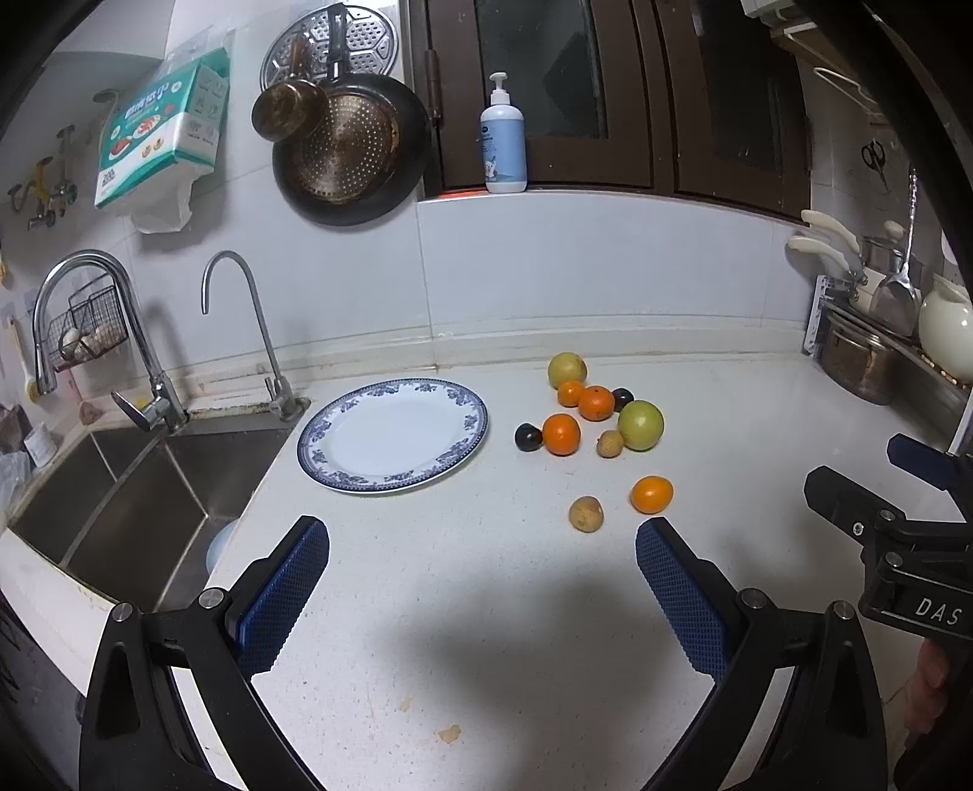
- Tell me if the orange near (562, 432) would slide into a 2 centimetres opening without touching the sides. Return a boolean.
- False
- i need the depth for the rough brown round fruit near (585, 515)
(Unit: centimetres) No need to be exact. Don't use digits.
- Twenty-seven centimetres
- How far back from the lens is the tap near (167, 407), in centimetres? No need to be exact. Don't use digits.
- Forty-eight centimetres
